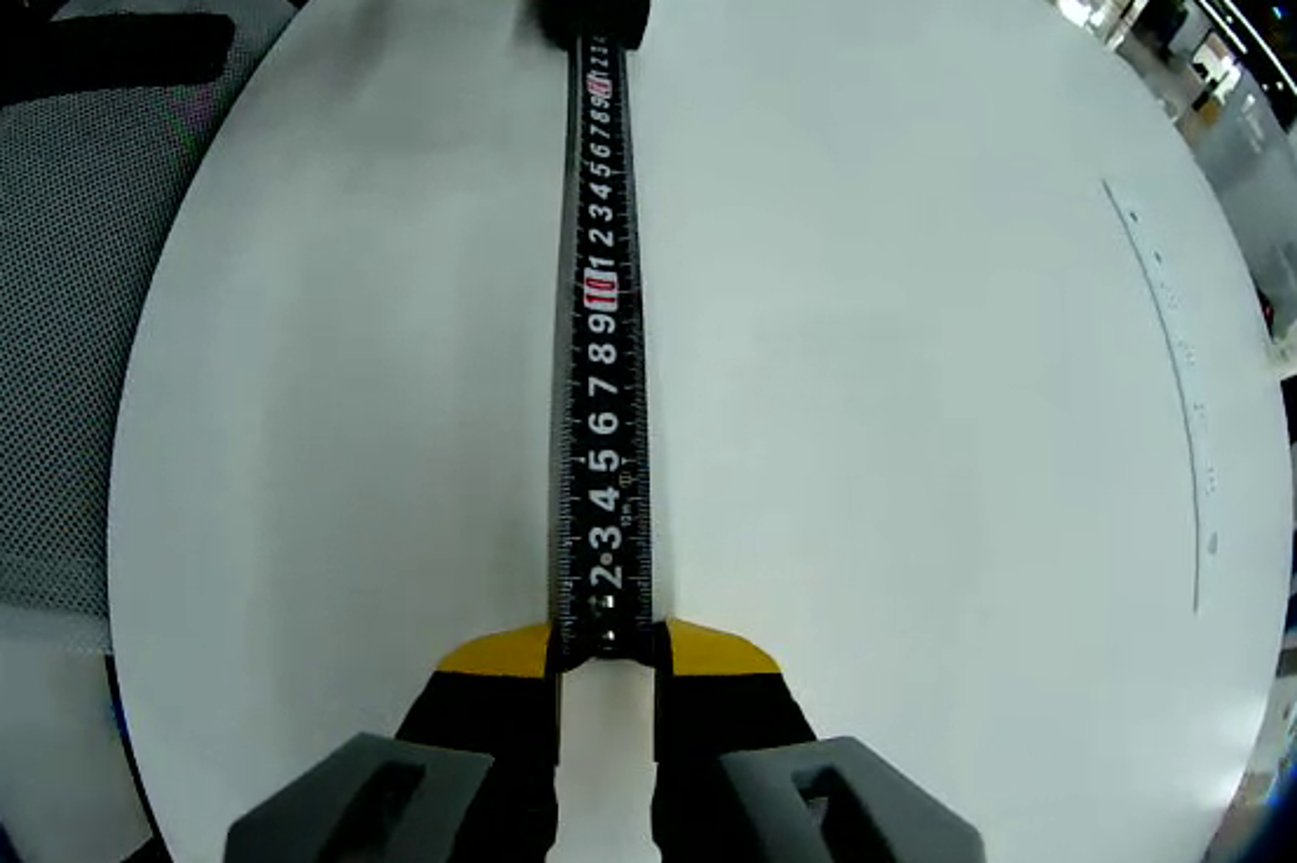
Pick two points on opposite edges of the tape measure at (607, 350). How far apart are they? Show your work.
Physical size ≈ 2.3 cm
Opposite edges: (560, 352), (644, 350)
Size in pixels = sqrt((644 - 560)^2 + (352 - 350)^2) = 84 px
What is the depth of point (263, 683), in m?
0.116
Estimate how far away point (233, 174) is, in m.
0.182
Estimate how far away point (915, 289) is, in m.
0.158
